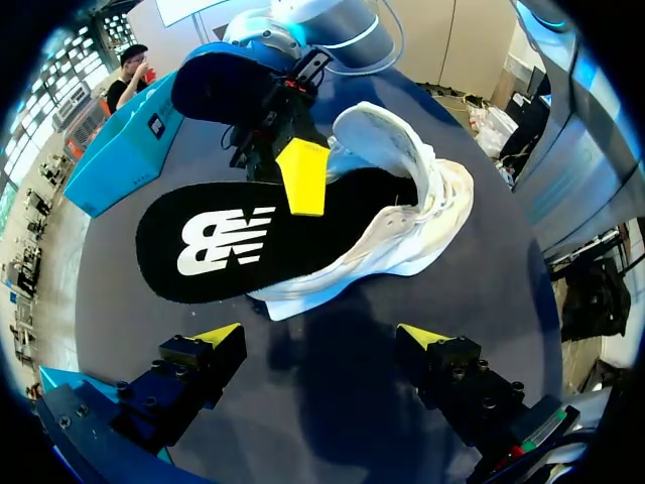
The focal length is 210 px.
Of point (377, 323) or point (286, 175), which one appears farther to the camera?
point (377, 323)

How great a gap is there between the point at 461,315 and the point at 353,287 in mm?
131

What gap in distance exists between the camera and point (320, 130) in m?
0.327

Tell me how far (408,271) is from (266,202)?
148mm

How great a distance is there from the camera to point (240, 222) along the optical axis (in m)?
0.100

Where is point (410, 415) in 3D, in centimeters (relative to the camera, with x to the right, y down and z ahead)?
(9.5, 17.8, 15.7)

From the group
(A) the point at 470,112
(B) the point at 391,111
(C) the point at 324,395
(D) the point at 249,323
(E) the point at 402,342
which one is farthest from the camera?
(A) the point at 470,112

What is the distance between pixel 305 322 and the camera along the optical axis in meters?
0.209

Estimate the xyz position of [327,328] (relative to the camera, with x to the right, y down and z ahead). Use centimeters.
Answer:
(0.6, 8.2, 20.5)

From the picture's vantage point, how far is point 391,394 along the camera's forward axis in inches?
6.72

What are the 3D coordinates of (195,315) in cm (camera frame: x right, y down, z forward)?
(-15.3, 8.3, 21.8)

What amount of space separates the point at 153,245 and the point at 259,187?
0.204ft

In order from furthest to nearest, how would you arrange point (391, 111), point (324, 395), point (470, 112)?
point (470, 112), point (391, 111), point (324, 395)

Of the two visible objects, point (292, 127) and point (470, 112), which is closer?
point (292, 127)

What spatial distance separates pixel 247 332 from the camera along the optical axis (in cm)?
20.8

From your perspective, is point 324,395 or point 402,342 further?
point 324,395

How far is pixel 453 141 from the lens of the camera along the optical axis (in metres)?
0.304

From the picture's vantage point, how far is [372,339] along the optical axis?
0.197m

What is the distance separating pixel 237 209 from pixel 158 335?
249 millimetres

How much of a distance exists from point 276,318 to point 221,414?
0.477 feet

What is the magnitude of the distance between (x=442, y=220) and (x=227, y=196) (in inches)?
6.67

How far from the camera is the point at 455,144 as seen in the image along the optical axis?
0.300 m

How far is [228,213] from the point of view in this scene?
0.096m
